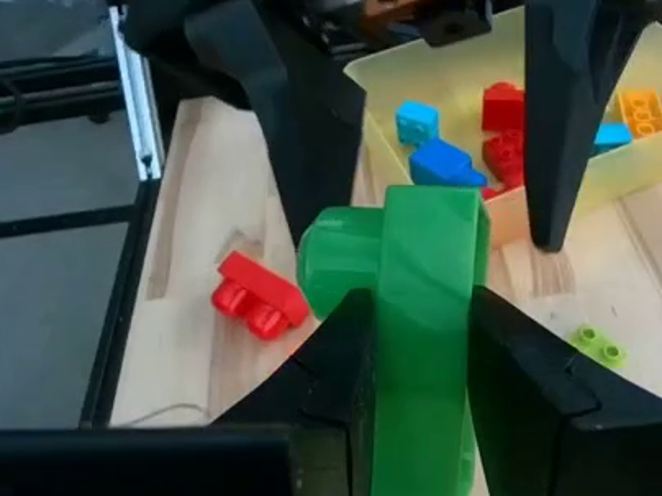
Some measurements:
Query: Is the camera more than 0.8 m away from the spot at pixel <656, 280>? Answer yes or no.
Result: no
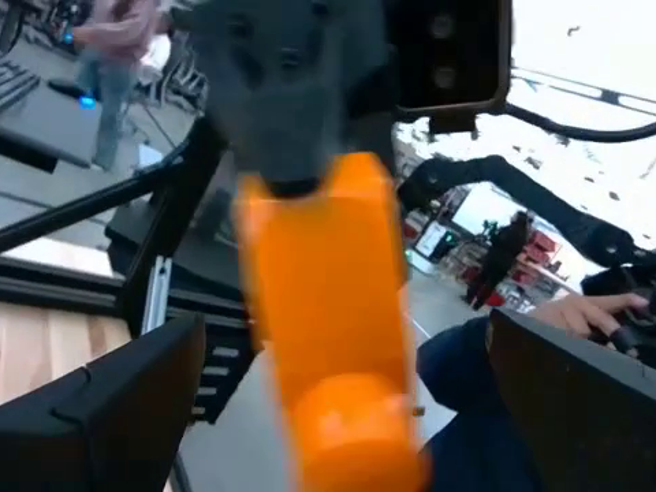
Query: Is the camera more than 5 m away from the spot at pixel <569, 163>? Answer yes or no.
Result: no
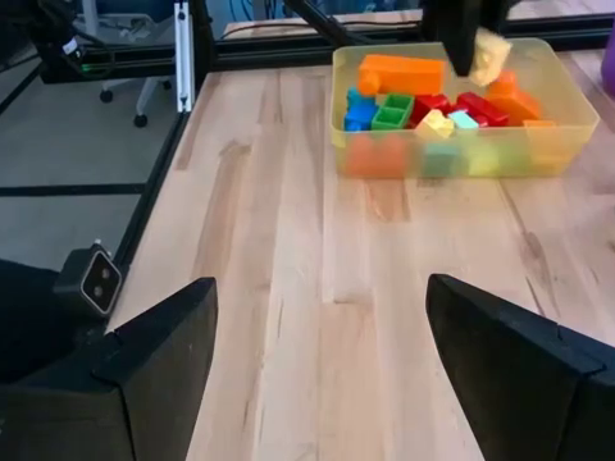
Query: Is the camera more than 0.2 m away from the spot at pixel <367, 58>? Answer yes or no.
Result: yes
